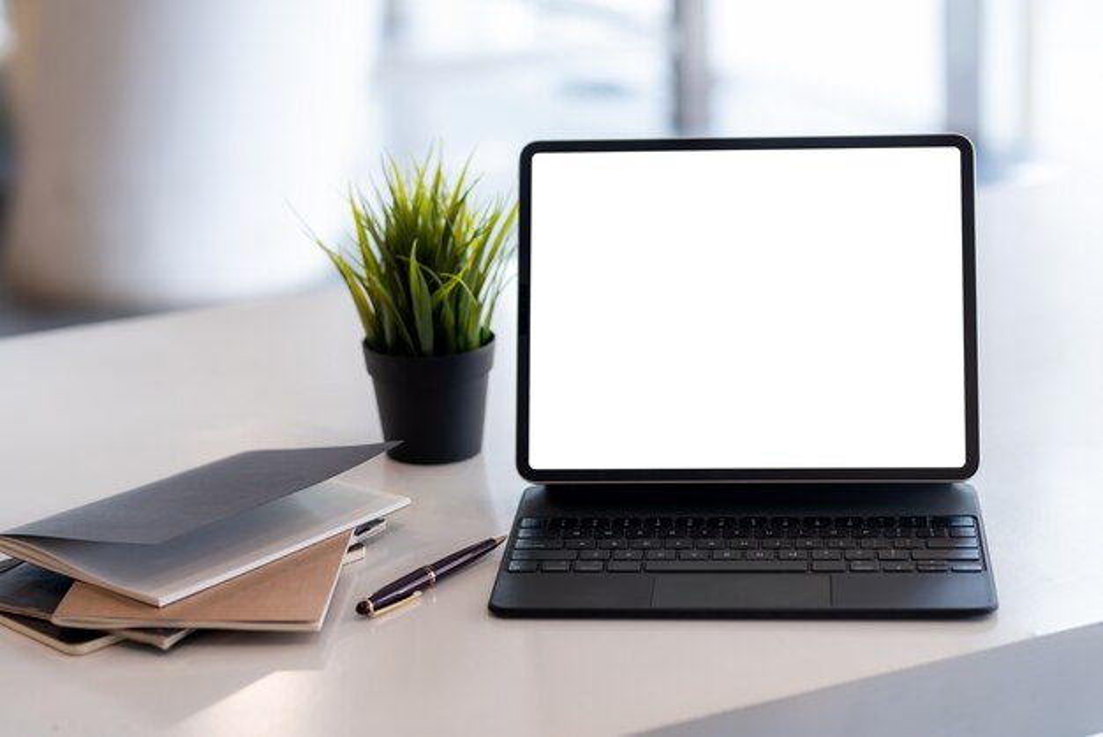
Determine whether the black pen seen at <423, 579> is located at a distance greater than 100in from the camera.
No.
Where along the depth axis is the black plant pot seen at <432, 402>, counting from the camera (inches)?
60.9
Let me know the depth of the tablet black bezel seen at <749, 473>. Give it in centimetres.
143.2
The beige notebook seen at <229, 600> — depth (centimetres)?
130.2
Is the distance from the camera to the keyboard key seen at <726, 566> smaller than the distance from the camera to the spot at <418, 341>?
Yes.
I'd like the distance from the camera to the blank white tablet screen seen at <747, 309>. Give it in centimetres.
145.3
